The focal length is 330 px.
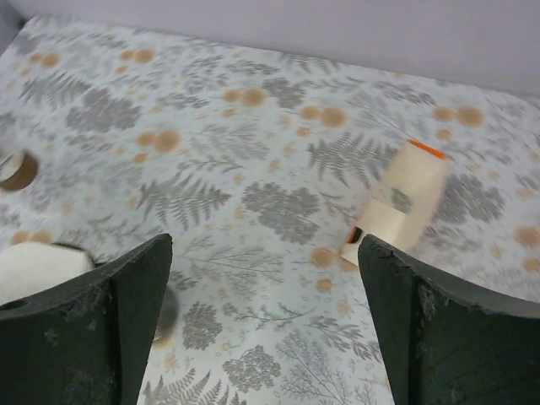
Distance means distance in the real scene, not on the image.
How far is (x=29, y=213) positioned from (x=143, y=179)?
0.206 m

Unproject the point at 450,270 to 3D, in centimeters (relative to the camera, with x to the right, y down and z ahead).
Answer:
(24.6, 9.0, 44.3)

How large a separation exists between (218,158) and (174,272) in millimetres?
198

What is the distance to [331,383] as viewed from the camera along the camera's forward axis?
41.0 cm

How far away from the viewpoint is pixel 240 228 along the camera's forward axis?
502mm

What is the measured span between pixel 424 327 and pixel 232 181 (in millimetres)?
461

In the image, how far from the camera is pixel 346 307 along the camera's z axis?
44.1 centimetres

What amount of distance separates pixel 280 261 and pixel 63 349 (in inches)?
16.25

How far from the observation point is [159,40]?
0.677m

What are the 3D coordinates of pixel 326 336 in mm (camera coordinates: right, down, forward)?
(75, 174, 431)

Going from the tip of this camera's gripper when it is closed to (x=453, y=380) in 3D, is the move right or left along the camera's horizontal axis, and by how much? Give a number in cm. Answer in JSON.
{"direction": "right", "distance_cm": 4.5}

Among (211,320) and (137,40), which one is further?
(137,40)

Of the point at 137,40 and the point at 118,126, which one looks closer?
the point at 118,126

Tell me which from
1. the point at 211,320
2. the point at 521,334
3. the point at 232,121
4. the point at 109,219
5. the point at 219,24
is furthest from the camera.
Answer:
the point at 219,24

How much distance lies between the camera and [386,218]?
37.4 centimetres

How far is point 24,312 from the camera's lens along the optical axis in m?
0.068

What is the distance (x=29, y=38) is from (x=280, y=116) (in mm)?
618

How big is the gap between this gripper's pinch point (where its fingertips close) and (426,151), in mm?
286

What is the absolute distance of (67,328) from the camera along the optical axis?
2.84 inches

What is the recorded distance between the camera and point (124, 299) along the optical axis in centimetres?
10.0

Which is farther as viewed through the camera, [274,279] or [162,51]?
[162,51]

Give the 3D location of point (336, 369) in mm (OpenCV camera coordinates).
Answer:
(86, 209, 415)

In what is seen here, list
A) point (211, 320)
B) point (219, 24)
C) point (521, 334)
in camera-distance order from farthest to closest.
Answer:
point (219, 24) → point (211, 320) → point (521, 334)

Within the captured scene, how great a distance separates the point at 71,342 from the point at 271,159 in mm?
480

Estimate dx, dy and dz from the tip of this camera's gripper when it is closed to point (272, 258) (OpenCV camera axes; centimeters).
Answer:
(0.8, 6.2, 32.9)

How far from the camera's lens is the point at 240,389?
0.420 m

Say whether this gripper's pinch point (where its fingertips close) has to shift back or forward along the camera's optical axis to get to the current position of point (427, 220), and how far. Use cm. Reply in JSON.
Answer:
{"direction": "forward", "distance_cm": 20.9}
